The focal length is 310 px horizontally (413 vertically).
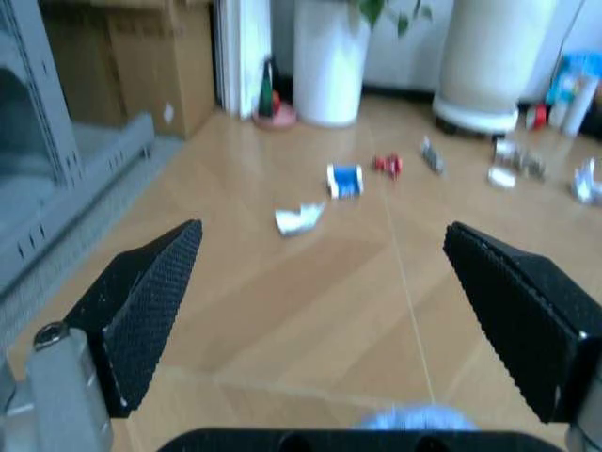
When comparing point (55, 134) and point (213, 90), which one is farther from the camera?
point (213, 90)

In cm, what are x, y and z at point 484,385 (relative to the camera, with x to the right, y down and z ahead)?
(34.4, 21.9, 55.9)

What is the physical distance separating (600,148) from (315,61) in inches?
55.51

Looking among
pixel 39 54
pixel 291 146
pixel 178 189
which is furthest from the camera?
pixel 291 146

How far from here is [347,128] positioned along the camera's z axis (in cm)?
142.9

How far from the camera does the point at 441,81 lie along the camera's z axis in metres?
1.497

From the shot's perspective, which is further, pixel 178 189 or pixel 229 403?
pixel 178 189

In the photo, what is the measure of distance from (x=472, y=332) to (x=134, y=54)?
1247mm

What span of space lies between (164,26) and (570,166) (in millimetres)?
1668

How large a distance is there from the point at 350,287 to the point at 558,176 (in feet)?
3.495

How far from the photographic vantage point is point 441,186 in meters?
1.088

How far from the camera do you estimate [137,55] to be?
109.6cm

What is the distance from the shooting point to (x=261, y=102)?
1355 mm

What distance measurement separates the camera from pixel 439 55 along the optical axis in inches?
68.25

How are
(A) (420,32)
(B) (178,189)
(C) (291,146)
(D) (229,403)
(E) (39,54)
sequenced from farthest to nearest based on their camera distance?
1. (A) (420,32)
2. (C) (291,146)
3. (B) (178,189)
4. (E) (39,54)
5. (D) (229,403)

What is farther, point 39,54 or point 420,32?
point 420,32

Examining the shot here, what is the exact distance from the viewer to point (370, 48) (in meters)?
1.758

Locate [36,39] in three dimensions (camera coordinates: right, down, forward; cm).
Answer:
(-57.0, -30.7, 65.4)

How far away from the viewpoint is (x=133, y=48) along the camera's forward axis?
108.9 cm

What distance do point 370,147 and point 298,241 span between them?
630 millimetres

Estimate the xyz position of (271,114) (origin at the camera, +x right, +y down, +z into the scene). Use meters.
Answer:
(-0.124, -0.383, 1.373)

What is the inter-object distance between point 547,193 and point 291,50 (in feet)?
4.187

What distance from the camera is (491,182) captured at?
1.134m
